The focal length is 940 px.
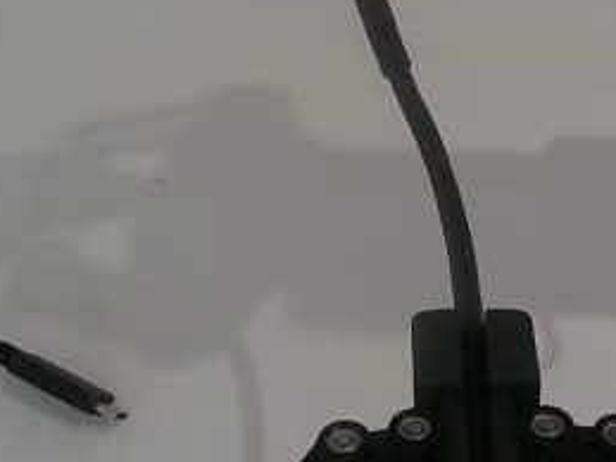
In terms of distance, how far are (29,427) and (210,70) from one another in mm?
136

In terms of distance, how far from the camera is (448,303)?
0.276 metres

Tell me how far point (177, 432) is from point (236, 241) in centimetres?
6.3

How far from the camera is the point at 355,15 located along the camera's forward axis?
13.58 inches

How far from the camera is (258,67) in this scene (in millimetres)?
337

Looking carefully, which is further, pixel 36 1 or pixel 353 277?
pixel 36 1

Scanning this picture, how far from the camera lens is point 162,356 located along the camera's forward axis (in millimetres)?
281

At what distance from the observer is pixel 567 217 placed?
28.6 centimetres

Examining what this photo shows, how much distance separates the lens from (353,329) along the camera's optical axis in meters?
0.276

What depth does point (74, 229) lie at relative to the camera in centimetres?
30.9

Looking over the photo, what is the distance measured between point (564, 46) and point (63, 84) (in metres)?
0.178

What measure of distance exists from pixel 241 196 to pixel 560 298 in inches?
4.20

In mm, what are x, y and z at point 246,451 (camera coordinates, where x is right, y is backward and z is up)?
(-16, -262, -61)

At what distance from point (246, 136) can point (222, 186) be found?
2.1 centimetres

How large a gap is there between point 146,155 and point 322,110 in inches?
2.38

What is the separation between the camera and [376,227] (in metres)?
0.294

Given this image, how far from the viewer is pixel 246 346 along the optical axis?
27.9cm

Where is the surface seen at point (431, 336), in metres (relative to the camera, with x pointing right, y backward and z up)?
(0.022, -0.164, -0.019)

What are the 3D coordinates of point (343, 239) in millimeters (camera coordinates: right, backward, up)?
(12, -293, -3)

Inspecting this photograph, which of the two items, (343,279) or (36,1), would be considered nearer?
(343,279)

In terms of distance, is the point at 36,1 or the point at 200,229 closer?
the point at 200,229
